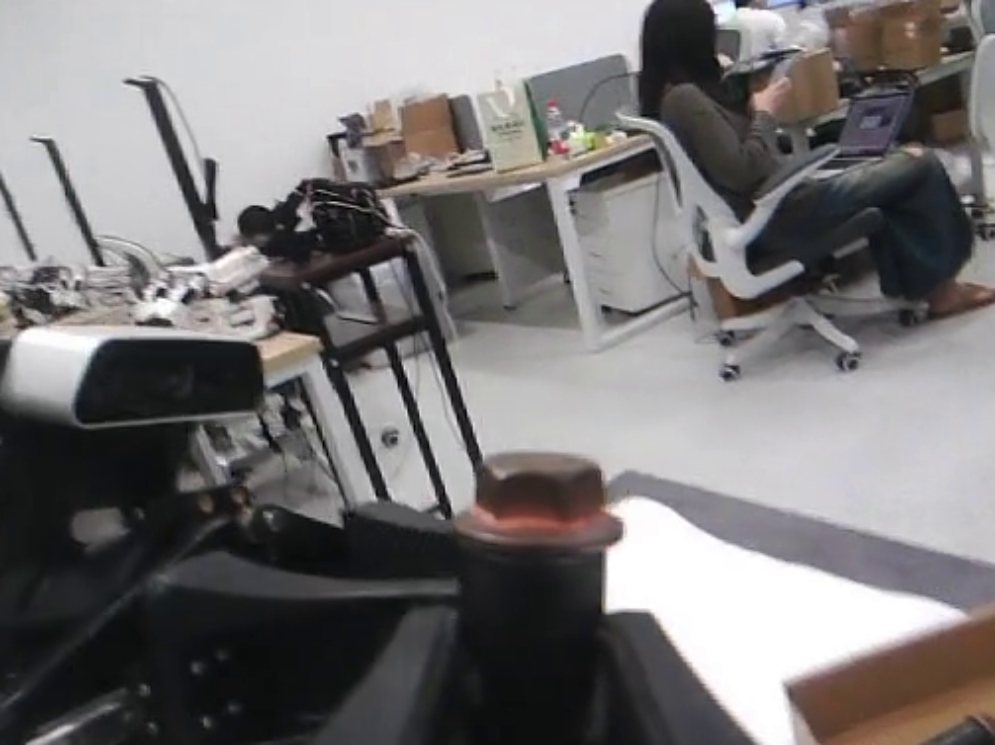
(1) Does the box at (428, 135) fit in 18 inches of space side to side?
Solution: Yes
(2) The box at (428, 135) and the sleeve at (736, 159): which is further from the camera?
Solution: The box
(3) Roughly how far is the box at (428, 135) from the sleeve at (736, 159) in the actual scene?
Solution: 2116 millimeters
